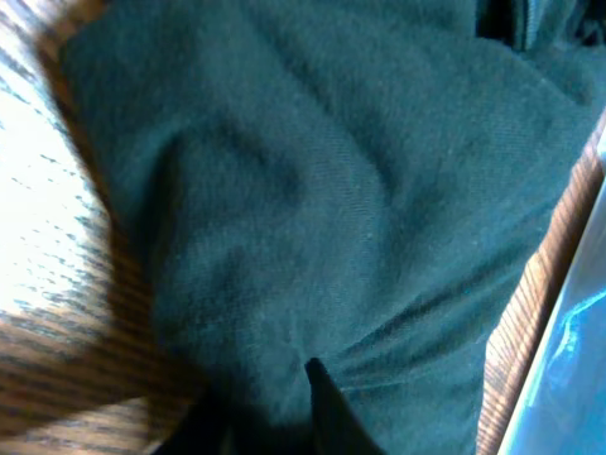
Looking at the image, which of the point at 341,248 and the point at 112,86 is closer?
the point at 112,86

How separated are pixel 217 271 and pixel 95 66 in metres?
0.037

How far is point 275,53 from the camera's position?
7.6 cm

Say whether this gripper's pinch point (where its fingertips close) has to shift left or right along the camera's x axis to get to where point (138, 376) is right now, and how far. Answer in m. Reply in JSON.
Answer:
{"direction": "left", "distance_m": 0.024}

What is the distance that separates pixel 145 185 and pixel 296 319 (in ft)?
0.131

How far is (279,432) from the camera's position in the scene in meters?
0.073

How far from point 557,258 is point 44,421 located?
0.865 feet

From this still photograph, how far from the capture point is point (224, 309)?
71 millimetres

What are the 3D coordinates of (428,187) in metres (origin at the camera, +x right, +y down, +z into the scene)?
(0.032, -0.010, 0.108)

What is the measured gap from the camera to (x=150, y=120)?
63 millimetres

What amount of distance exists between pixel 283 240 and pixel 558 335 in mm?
245

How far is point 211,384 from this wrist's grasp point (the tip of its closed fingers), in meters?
0.025

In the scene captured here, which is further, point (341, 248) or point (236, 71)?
point (341, 248)

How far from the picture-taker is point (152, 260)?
0.229 feet

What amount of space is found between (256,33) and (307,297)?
5.2 cm

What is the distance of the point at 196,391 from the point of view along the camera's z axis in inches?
3.46

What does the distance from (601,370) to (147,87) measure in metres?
0.285

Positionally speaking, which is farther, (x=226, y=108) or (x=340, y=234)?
(x=340, y=234)

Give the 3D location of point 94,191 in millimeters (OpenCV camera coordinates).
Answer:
(-33, -6, 63)

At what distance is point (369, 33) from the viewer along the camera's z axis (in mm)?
88

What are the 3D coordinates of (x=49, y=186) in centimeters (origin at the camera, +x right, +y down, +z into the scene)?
(-3.9, -0.6, 6.0)

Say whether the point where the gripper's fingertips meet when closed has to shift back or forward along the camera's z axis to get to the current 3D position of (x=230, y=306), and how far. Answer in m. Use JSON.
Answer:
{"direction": "back", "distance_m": 0.024}

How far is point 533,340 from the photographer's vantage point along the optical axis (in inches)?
10.13

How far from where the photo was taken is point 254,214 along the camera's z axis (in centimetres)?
7.4

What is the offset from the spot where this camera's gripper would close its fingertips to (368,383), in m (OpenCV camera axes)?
(0.028, 0.012, 0.029)
